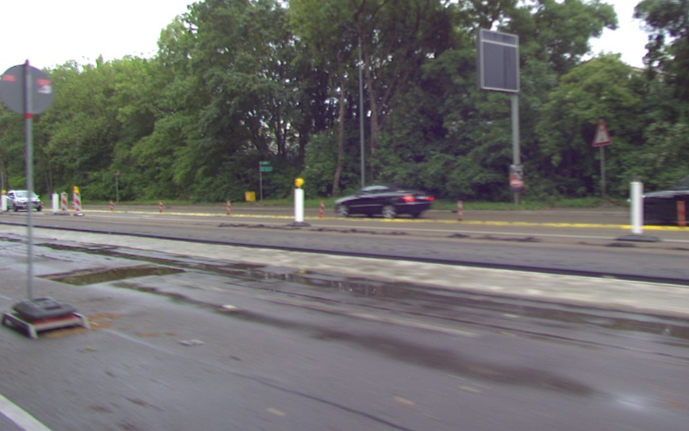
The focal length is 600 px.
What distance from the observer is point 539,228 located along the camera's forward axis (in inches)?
651

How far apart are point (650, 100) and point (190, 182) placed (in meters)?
41.3

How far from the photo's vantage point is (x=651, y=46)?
79.5 feet

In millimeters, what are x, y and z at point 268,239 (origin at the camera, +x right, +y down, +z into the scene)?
(-1957, 598, 16324)

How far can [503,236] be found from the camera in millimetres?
14197

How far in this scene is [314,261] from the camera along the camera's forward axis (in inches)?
479

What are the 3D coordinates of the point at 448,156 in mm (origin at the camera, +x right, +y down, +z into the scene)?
(5118, -2813, 29154)

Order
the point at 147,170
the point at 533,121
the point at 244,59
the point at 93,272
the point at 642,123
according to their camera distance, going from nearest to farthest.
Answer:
1. the point at 93,272
2. the point at 642,123
3. the point at 533,121
4. the point at 244,59
5. the point at 147,170

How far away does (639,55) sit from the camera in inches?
992

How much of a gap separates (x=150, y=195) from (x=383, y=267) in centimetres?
4820

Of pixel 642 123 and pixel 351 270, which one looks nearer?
pixel 351 270

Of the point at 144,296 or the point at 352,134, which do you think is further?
the point at 144,296

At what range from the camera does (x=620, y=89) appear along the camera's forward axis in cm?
2351

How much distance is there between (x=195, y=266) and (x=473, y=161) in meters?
19.3

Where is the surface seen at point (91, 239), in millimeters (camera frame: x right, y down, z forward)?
(-8038, 701, 20428)

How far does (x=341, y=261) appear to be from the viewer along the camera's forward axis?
39.2 ft

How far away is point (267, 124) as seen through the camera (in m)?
50.9

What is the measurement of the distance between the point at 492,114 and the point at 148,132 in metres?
43.3

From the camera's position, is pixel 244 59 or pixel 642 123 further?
pixel 244 59

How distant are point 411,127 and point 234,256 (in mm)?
20948

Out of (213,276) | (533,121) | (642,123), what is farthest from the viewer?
(533,121)

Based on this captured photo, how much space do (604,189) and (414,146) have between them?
11.6 metres

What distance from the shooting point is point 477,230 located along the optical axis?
16.3m
